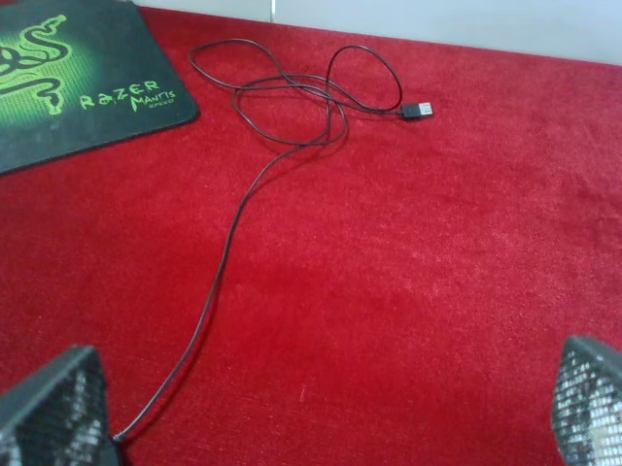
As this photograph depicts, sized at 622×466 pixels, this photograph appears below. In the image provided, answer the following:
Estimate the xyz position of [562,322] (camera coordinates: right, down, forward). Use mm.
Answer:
(180, 65, 431)

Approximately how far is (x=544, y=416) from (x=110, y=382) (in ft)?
0.917

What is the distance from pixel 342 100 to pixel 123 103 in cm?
20.4

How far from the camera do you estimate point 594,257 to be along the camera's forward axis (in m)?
0.473

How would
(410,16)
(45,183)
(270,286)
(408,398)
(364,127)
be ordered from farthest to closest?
(410,16) → (364,127) → (45,183) → (270,286) → (408,398)

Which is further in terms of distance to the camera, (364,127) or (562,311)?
(364,127)

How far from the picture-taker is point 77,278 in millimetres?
426

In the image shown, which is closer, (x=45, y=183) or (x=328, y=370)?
(x=328, y=370)

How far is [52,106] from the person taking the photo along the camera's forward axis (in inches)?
20.96

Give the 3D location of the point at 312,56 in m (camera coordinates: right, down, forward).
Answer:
(-0.001, -0.183, 0.616)

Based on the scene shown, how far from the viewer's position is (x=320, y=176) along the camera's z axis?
508 mm

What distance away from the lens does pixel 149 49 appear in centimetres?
59.7

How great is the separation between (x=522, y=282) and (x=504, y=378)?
0.084m

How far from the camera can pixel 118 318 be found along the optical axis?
0.408 m

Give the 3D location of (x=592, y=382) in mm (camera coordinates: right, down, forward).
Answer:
(55, 29, 118)

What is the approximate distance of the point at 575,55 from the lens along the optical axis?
0.653 metres

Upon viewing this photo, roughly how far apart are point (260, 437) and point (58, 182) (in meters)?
0.266

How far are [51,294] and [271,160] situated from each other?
20.7cm

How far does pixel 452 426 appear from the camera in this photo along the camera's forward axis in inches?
14.86

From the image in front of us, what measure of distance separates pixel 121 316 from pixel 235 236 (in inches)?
4.05

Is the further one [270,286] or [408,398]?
[270,286]

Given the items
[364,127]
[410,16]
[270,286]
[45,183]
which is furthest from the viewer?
[410,16]

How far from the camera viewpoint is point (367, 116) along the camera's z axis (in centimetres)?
56.2
